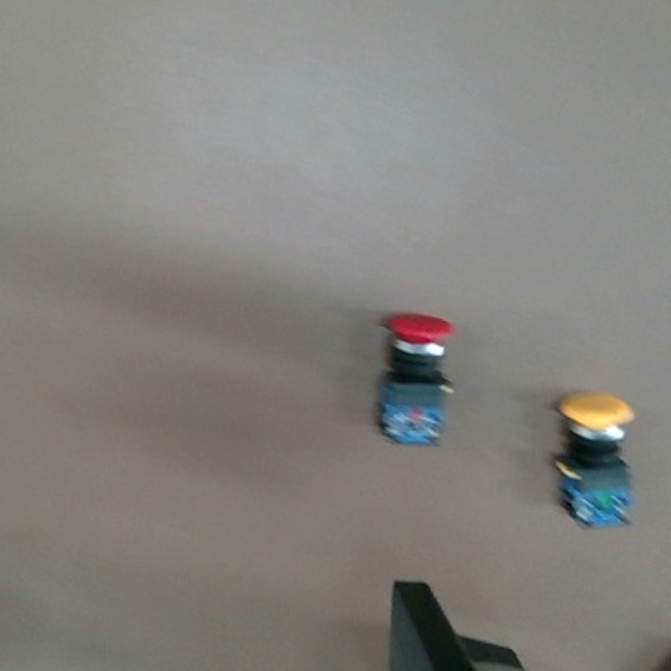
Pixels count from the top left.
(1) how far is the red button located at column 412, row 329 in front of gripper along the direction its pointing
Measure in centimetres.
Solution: approximately 27.0cm
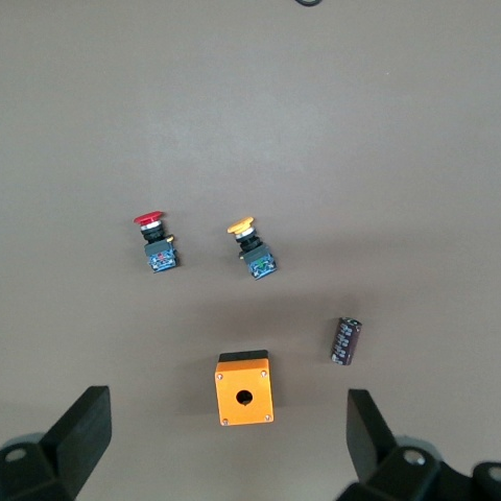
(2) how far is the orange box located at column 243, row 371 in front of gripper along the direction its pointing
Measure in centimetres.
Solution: approximately 35.3cm
